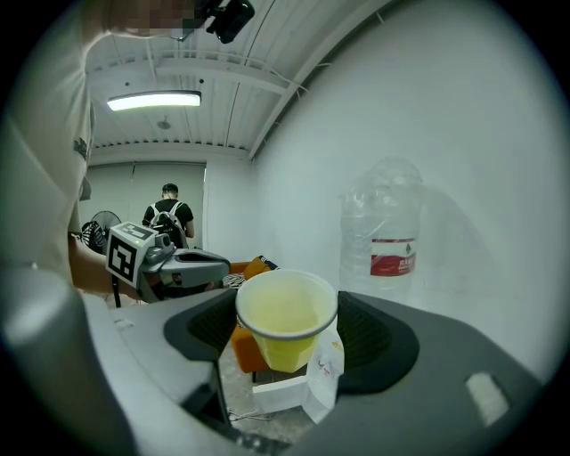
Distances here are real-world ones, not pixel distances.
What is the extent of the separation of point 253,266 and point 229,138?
2557 millimetres

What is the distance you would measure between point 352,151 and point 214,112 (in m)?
2.207

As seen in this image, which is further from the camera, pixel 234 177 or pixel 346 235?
pixel 234 177

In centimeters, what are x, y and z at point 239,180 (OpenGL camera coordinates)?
(-108.8, 100.4, -283.9)

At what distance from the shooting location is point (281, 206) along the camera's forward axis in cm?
167.7

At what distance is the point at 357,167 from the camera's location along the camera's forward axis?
74.6 centimetres

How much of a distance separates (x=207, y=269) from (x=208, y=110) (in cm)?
253.7

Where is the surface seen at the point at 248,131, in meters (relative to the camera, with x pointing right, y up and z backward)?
(-0.757, 1.787, -2.212)

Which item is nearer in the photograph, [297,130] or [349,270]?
[349,270]

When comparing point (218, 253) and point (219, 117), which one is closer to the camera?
point (219, 117)

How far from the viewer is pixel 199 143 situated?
93.92 inches

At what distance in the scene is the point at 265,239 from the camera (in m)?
2.170

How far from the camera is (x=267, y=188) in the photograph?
7.065 feet

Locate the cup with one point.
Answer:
(285, 317)

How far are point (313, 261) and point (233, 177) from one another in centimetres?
258.6

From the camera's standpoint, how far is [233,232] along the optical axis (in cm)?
273.9

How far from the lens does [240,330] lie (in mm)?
710

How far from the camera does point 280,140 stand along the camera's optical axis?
5.801ft
